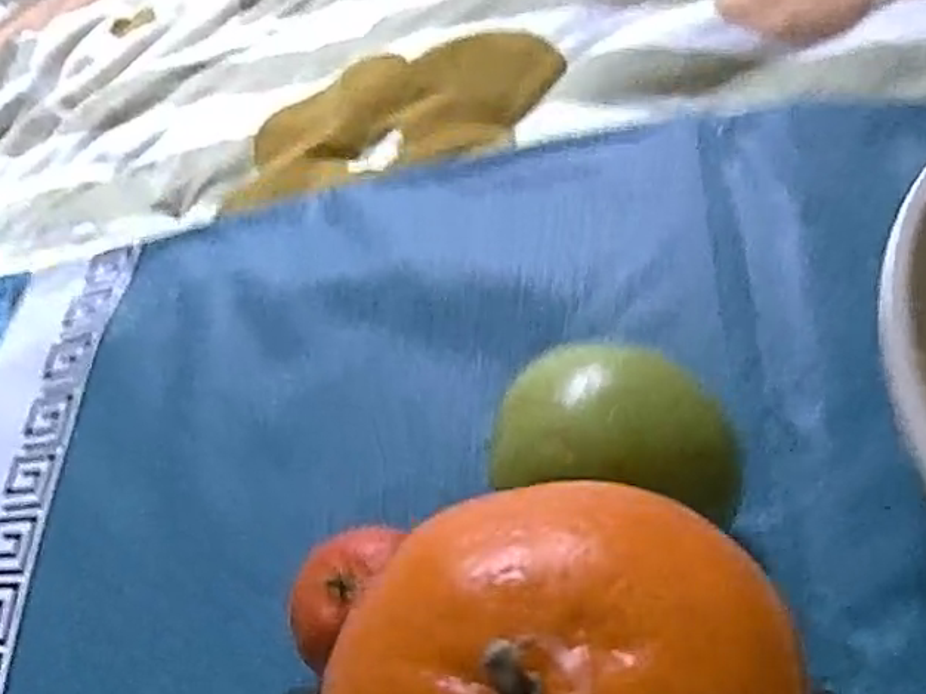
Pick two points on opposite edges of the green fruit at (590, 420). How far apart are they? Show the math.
Actual span ≈ 5.0 cm
Edge pixels: (500, 406), (737, 445)
Apparent span = √((737 − 500)² + (445 − 406)²) = 240 px
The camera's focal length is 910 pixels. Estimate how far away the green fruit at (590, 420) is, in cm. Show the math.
Depth = focal length × actual span / apparent span = 910 × 5.0 / 240 = 19.0 cm
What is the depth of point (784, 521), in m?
0.208
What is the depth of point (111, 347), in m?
0.300
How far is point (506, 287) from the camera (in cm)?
26.7
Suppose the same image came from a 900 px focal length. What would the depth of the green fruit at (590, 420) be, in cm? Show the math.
Depth = focal length × actual span / apparent span = 900 × 5.0 / 240 = 18.8 cm
